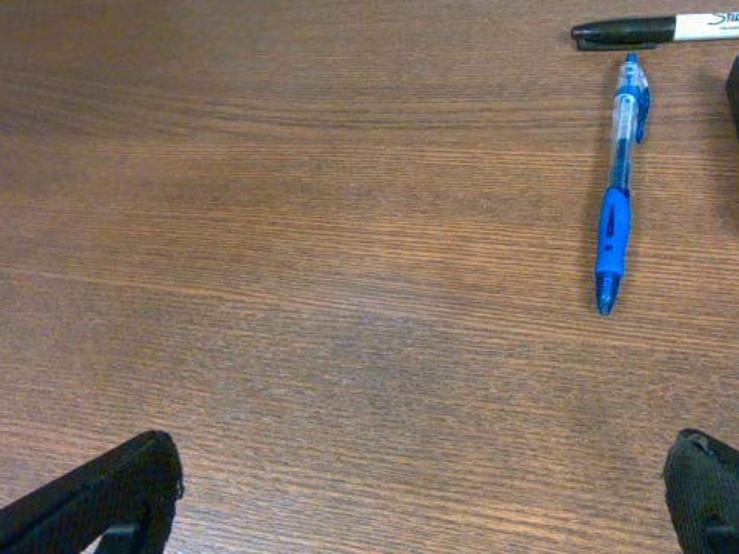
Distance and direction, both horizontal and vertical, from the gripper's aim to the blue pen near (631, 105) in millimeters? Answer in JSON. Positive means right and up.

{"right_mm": 95, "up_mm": 43}

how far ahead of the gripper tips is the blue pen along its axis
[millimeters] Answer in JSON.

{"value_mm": 174}

